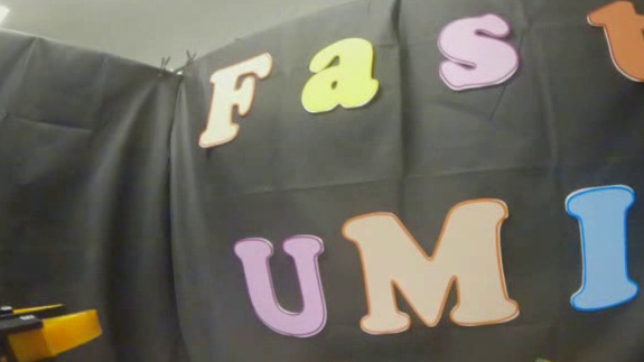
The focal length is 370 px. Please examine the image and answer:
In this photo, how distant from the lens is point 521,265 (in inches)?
24.44

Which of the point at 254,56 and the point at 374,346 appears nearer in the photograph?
the point at 374,346

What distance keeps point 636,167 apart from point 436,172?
441 millimetres

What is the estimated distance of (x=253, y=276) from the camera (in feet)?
3.083

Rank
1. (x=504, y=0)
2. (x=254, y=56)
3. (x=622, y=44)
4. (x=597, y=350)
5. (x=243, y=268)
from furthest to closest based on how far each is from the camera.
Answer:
1. (x=254, y=56)
2. (x=243, y=268)
3. (x=504, y=0)
4. (x=622, y=44)
5. (x=597, y=350)

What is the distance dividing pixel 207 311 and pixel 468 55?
3.558 ft

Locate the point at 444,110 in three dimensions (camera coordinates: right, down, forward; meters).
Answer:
(0.260, -0.182, 0.753)

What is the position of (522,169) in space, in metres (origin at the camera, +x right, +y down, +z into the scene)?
(0.401, -0.033, 0.649)

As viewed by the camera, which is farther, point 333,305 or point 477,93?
point 333,305

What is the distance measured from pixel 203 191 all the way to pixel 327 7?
2.372 feet

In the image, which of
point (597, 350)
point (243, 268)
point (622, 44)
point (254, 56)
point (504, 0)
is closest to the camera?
point (597, 350)

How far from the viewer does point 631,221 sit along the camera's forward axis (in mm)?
519

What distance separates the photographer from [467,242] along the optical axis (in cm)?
67.9

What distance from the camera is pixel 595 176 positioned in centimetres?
57.1

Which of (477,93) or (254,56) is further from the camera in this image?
(254,56)

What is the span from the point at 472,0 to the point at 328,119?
51.2cm

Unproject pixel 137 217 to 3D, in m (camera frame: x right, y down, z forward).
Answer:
(-0.624, 0.108, 1.059)

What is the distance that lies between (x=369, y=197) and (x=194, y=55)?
990 mm

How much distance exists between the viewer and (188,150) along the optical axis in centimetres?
114.9

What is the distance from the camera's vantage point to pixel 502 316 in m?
0.620

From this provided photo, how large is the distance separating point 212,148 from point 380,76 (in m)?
0.564

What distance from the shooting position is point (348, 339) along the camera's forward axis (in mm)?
782

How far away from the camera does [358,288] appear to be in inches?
30.80
